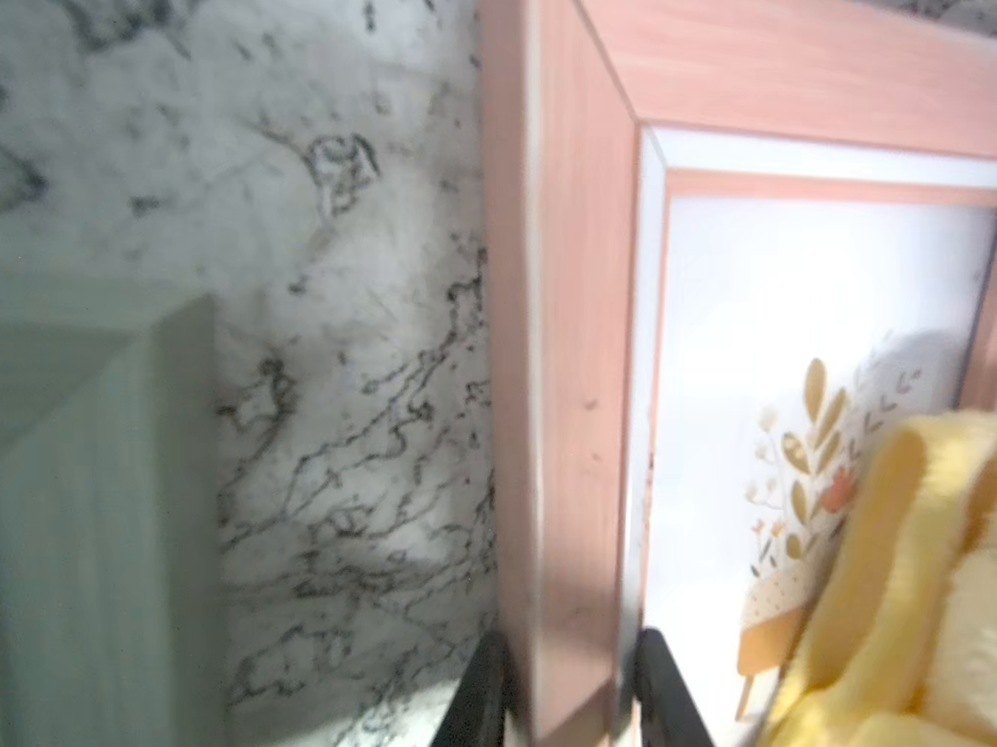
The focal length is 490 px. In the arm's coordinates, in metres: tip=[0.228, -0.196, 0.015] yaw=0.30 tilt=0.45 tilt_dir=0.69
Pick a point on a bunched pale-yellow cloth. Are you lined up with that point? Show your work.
Bunched pale-yellow cloth: pixel (982, 612)
Where the gripper would land: (538, 620)
Offset right in the picture: about 0.070 m
Offset up in the picture: about 0.011 m
Picture right, in the arm's axes = (cos(yaw), sin(yaw)) = (cos(0.30), sin(0.30)) = (0.955, 0.296)
Picture up, in the arm's axes = (-sin(yaw), cos(yaw)) = (-0.296, 0.955)
Move = offset right * picture right + offset up * picture up = 0.070 * (0.955, 0.296) + 0.011 * (-0.296, 0.955) = (0.064, 0.031) m
Target = tip + move = (0.228, -0.196) + (0.064, 0.031) = (0.292, -0.165) m
Distance to move = sqrt(0.064^2 + 0.031^2) = 0.071 m
Lined up (within 0.02 m)? 0.071 >= 0.02, so no
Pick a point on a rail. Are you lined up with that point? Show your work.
Rail: pixel (570, 307)
Where the gripper would land: (538, 620)
Offset right in the picture: about -0.004 m
Offset up in the picture: about 0.066 m
Picture right, in the arm's axes = (cos(yaw), sin(yaw)) = (cos(0.30), sin(0.30)) = (0.955, 0.296)
Picture up, in the arm's axes = (-sin(yaw), cos(yaw)) = (-0.296, 0.955)
Move = offset right * picture right + offset up * picture up = -0.004 * (0.955, 0.296) + 0.066 * (-0.296, 0.955) = (-0.023, 0.062) m
Target = tip + move = (0.228, -0.196) + (-0.023, 0.062) = (0.205, -0.134) m
Distance to move = sqrt((-0.023)^2 + 0.062^2) = 0.066 m
Lined up (within 0.02 m)? 0.066 >= 0.02, so no
